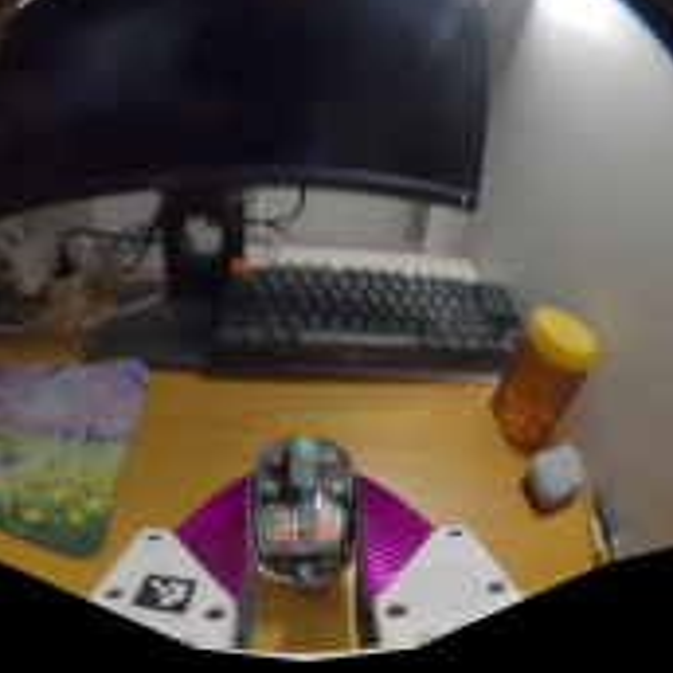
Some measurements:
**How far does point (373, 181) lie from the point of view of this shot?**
27.0 centimeters

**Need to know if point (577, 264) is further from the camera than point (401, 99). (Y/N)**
Y

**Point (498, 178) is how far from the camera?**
42.8 centimeters

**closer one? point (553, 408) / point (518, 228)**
point (553, 408)

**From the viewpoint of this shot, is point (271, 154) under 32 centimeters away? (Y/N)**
Y

